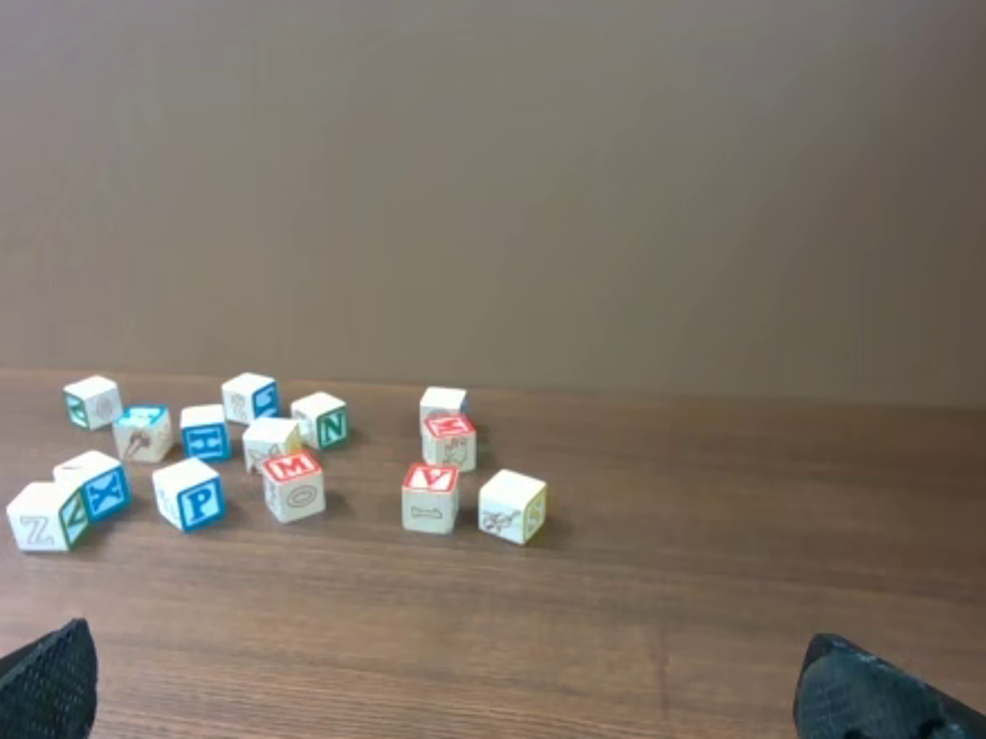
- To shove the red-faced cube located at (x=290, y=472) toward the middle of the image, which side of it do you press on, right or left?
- Left.
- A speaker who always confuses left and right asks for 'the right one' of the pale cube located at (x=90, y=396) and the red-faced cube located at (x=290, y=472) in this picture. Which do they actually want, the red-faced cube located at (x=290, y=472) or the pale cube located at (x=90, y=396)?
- The pale cube.
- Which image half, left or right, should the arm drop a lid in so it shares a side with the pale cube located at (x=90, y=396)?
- Left.
